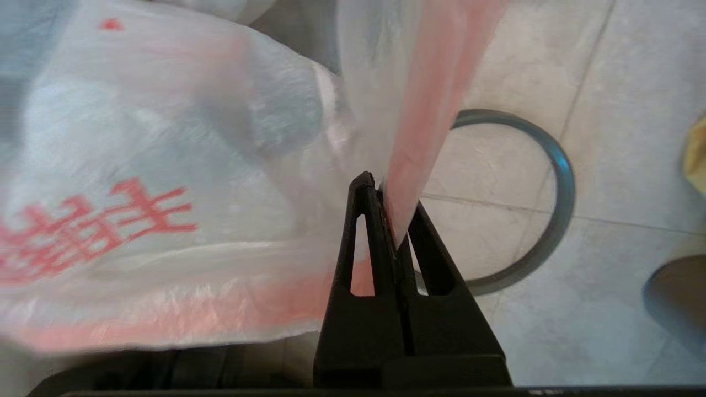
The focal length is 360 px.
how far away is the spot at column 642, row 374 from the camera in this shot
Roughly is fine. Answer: 59 cm
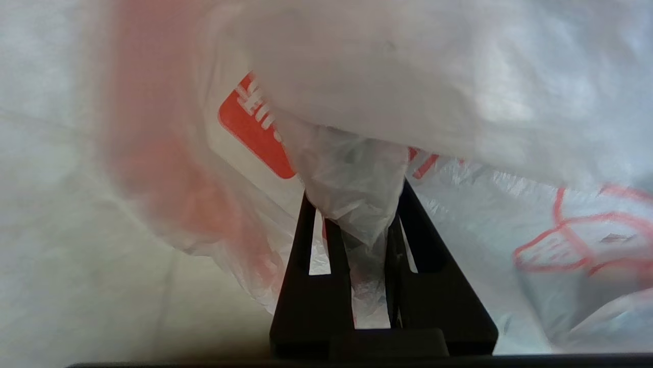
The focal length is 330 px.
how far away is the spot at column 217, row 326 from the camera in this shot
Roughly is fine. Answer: 49 cm
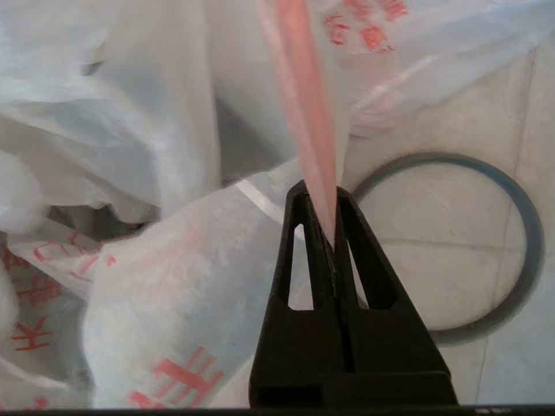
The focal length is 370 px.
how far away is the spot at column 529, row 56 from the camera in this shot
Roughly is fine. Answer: 40 cm
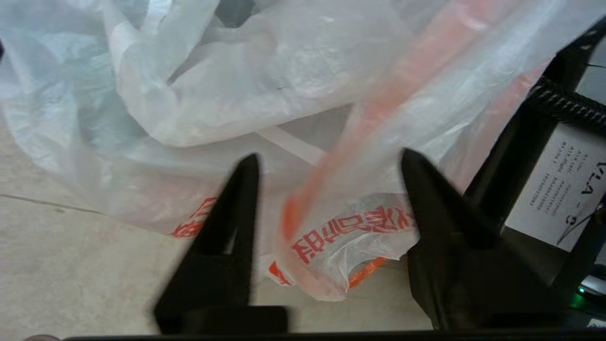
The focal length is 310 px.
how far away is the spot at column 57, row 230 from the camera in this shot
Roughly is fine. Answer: 40 cm
